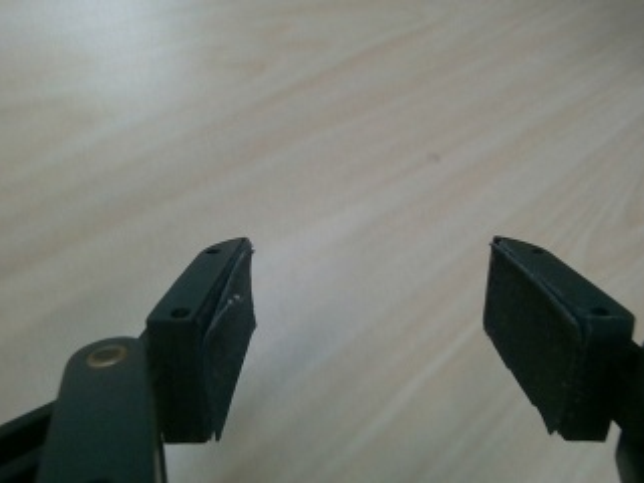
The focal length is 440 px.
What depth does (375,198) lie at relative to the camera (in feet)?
0.615

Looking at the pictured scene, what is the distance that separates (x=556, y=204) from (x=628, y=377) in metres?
0.159

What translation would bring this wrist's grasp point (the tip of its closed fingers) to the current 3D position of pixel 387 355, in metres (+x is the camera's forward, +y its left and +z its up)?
(0.041, -0.012, -0.033)

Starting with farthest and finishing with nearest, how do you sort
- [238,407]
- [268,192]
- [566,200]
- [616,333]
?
[566,200]
[268,192]
[238,407]
[616,333]

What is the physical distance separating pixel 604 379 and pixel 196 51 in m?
0.212

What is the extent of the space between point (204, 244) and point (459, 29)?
0.210m

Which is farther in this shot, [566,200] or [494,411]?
[566,200]

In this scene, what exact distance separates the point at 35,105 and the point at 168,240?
84mm

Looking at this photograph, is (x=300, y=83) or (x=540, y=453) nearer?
(x=540, y=453)

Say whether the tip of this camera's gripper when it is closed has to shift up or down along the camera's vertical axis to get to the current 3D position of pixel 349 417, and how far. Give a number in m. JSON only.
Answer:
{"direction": "down", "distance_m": 0.050}

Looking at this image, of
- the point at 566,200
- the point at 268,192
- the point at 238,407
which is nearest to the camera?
the point at 238,407

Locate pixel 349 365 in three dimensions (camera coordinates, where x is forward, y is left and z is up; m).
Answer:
(0.150, -0.009, -0.042)

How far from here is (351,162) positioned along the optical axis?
7.69 inches

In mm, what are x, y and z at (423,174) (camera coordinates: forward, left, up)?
(200, -47, 31)

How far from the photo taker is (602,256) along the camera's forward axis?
196 millimetres

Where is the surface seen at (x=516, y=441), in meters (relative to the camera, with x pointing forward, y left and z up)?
(0.147, -0.066, -0.068)

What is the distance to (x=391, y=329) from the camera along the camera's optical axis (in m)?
0.159

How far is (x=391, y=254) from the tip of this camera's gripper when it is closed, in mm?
64

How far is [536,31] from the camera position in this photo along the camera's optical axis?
0.922 feet

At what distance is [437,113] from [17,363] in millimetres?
203

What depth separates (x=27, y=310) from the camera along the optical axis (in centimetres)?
14.0

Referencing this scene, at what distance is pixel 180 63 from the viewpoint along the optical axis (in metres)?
0.206

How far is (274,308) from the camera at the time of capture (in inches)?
6.10

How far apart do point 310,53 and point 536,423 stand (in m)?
0.196

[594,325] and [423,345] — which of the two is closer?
[594,325]

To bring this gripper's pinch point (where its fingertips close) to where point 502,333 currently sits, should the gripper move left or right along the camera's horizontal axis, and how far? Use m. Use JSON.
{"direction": "right", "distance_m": 0.027}

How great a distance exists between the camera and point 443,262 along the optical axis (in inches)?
6.99
